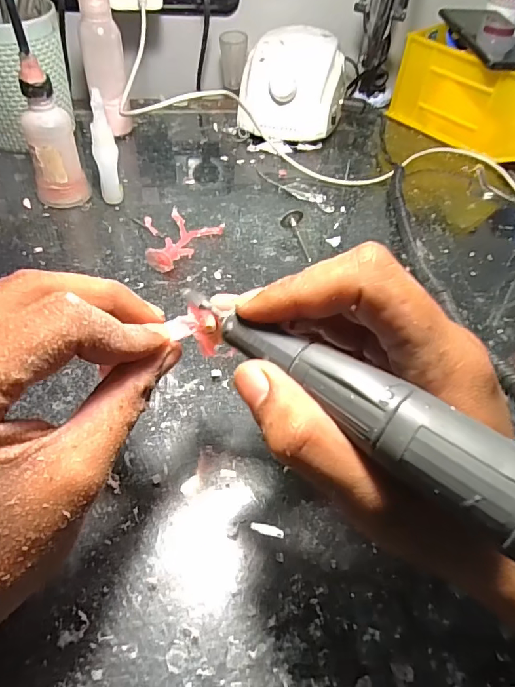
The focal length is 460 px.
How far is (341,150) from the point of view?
49.7cm

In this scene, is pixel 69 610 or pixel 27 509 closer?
pixel 27 509

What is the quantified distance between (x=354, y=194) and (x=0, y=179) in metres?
0.328

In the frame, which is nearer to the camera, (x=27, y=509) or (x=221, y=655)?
(x=27, y=509)

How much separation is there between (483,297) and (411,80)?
301mm

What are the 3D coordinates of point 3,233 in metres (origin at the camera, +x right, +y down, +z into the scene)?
(-0.202, -0.087, 0.366)

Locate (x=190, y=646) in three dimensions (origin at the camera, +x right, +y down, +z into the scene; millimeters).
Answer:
(-29, 132, 200)

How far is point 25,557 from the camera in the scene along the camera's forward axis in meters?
0.143

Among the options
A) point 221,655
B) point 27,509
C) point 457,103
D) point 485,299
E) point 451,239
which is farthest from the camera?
point 457,103

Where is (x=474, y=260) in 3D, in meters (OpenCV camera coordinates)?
(0.184, -0.071, 0.392)

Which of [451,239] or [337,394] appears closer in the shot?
[337,394]

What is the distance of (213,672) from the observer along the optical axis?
0.195 m

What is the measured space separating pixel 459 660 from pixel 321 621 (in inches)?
2.49

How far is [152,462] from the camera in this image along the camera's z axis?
25.4cm

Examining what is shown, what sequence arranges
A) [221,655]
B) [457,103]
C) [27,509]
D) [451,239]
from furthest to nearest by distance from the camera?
[457,103]
[451,239]
[221,655]
[27,509]

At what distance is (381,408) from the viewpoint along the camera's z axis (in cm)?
13.5

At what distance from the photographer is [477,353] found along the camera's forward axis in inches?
5.65

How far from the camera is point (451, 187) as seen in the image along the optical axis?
46.7cm

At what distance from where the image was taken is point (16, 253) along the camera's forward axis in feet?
1.159

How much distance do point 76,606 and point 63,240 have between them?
0.270 metres

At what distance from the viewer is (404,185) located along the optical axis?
18.04 inches

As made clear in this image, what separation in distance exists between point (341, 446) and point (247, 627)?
0.122 m

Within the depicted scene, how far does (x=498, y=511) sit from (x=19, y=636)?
0.198 metres
